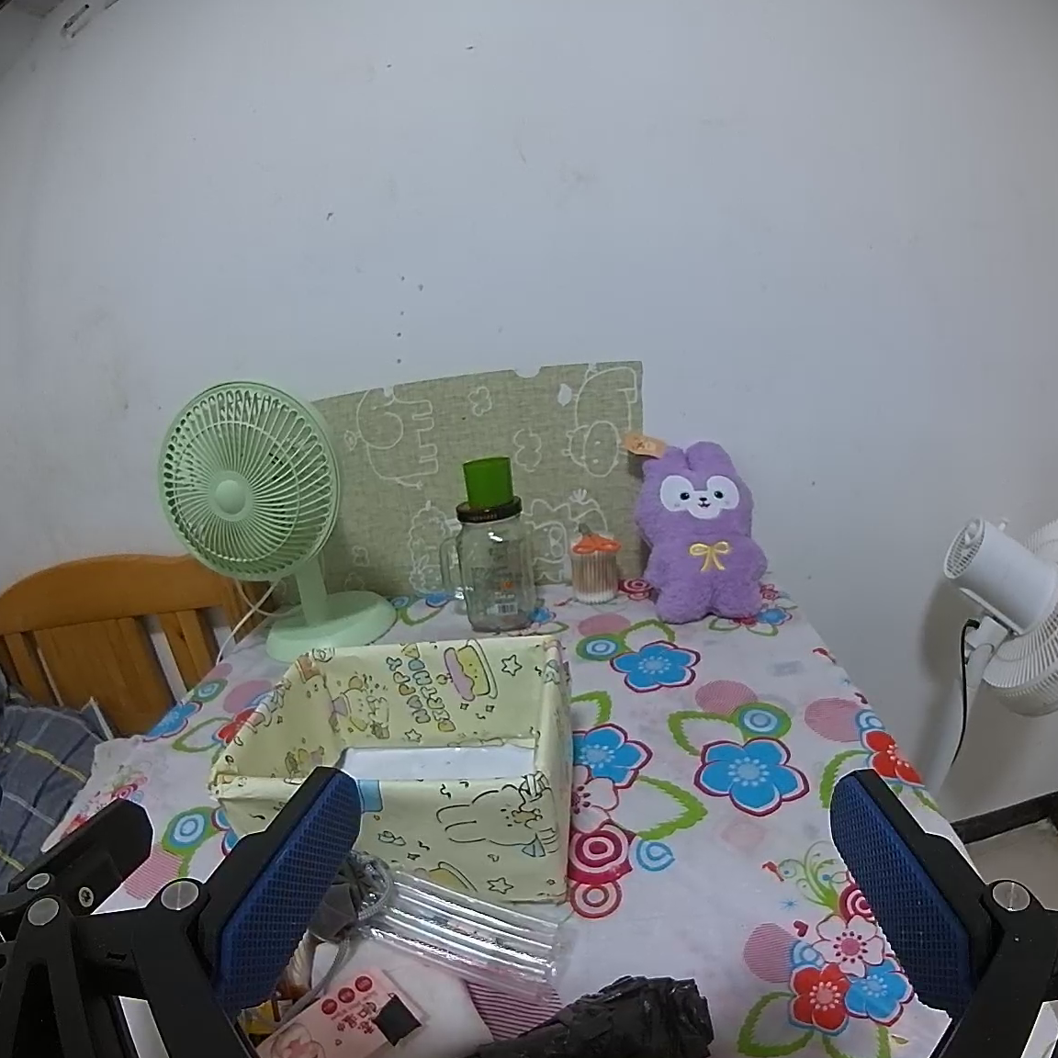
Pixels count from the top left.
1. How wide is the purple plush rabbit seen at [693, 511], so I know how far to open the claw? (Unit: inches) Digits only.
5
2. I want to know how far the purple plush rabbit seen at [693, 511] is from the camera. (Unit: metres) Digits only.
0.61
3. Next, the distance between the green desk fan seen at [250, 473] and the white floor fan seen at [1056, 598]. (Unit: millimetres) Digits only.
937
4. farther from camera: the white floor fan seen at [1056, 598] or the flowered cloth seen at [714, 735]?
white floor fan
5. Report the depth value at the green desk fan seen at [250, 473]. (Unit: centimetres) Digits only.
46
